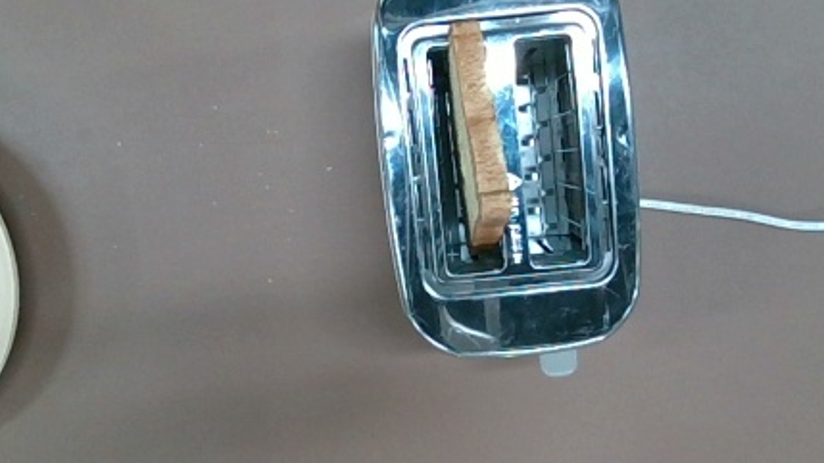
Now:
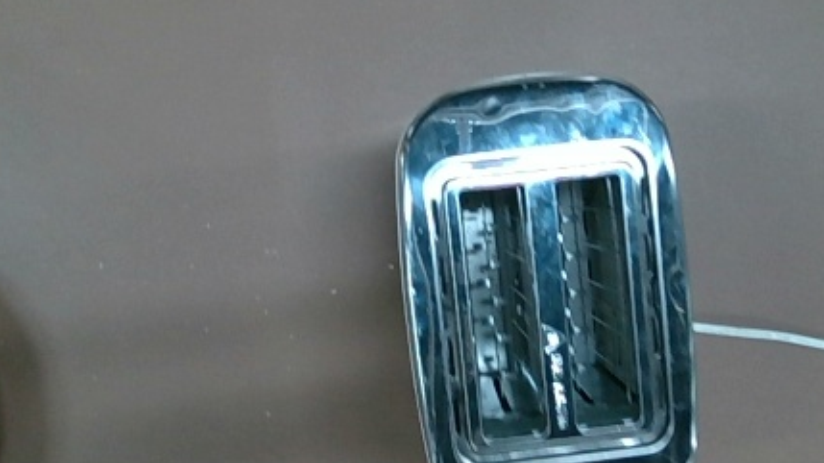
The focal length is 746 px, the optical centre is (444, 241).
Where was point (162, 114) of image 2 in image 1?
[172, 3]
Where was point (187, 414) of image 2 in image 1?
[198, 279]
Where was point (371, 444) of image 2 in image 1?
[363, 309]
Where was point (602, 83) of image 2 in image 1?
out of view
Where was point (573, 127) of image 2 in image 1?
out of view
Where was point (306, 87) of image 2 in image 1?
out of view
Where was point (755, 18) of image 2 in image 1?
out of view
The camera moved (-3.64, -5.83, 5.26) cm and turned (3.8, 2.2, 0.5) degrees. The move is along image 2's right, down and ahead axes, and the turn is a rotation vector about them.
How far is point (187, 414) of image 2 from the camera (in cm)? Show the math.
Match in image 1: (198, 279)
Lens distortion: small
Corrected for the turn = (198, 279) rotated by (-3.8, -2.2, -0.5) degrees = (165, 332)
Parallax in y = 332 - 414 = -82 px
Pixels from centre = 332 - 241 = 91 px
Depth = (focal length · move down - pixels from centre · move ahead) / parallax = (746 · (-5.83) - 91 · 5.26) / (-82) = (-4349.18 - 478.66) / (-82) = -4827.84 / (-82) = 58.9 cm
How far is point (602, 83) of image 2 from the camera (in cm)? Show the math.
Match in image 1: out of view, so can't triangulate
Depth ≈ 40.0 cm
